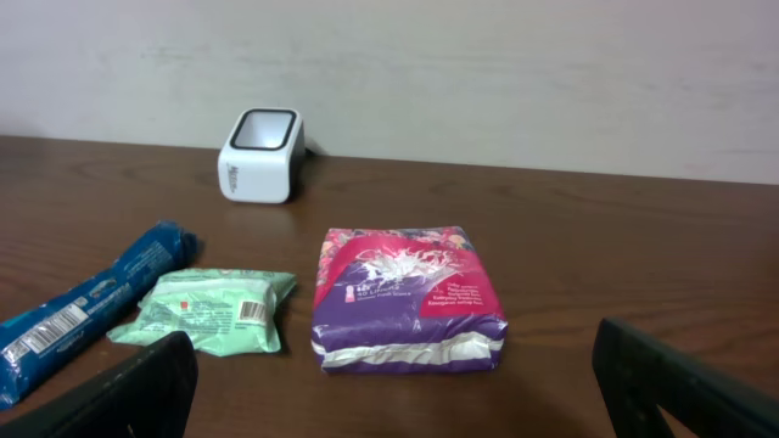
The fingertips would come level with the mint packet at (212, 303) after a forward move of 6.8 inches.
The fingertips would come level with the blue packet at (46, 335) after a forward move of 5.6 inches.
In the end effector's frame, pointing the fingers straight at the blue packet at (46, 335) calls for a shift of 9.5 inches left and 4.7 inches down.
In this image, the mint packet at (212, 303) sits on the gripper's left.
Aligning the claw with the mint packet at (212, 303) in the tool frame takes 5.2 inches left and 4.4 inches down.
